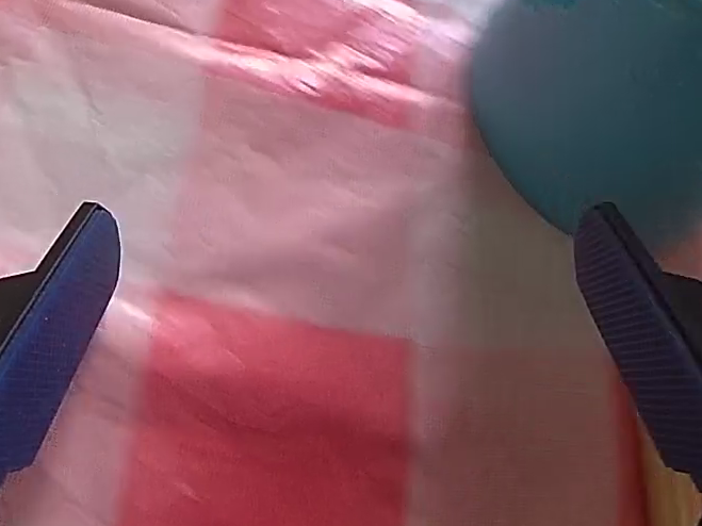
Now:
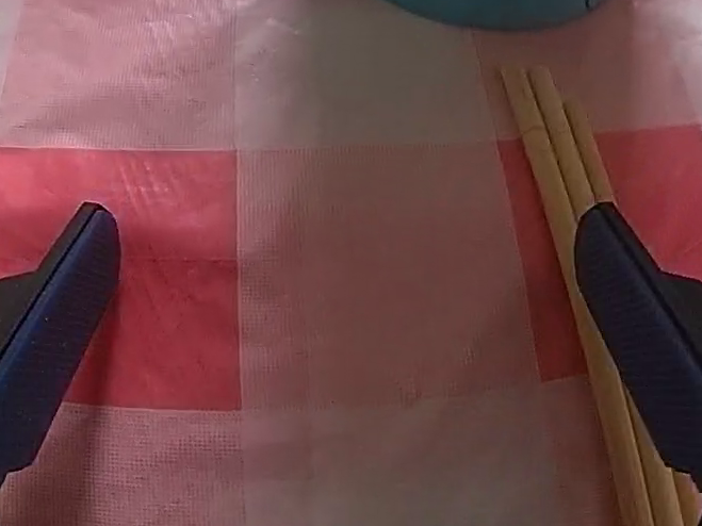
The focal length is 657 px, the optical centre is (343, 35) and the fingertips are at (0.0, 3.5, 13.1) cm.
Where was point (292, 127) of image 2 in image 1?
[459, 326]
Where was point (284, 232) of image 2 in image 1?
[447, 421]
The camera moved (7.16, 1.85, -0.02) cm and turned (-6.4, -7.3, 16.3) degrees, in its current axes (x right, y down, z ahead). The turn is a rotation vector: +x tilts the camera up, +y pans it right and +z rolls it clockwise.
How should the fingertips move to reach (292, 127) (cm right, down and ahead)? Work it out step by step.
Match in image 1: (459, 326)
Lens distortion: large, but it has little effect on this depth
Without the rotation = (459, 326) rotated by (6.4, 7.3, -16.3) degrees = (608, 197)
Disparity in x = 608 - 292 = 316 px
Pixels from centre = 608 - 343 = 265 px
Depth = (focal length * move right - pixels from centre * move ahead) / disparity = (657 * 7.16 - 265 * (-0.02)) / 316 = (4704.12 - (-5.3)) / 316 = 4709.42 / 316 = 14.9 cm
Right of the camera = (x - centre x) * depth / focal length = (292 - 343) * 14.9 / 657 = -1.2 cm
Down from the camera = (y - centre y) * depth / focal length = (127 - 35) * 14.9 / 657 = 2.1 cm
Offset = (right, down, depth) - fingertips = (-1.2, 2.1, 14.9) - (0.0, 3.5, 13.1) = (-1.2, -1.4, 1.8) cm
Is that point where the fingertips would close? no
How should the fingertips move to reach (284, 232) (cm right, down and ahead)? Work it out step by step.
Match in image 1: (447, 421)
Lens distortion: too large to triangulate
Depth: about 12.7 cm
Right of the camera = (x - centre x) * depth / focal length = (284 - 343) * 12.7 / 657 = -1.1 cm
Down from the camera = (y - centre y) * depth / focal length = (232 - 35) * 12.7 / 657 = 3.8 cm
Offset = (right, down, depth) - fingertips = (-1.1, 3.8, 12.7) - (0.0, 3.5, 13.1) = (-1.1, 0.3, -0.4) cm
Is that point where the fingertips would close? yes
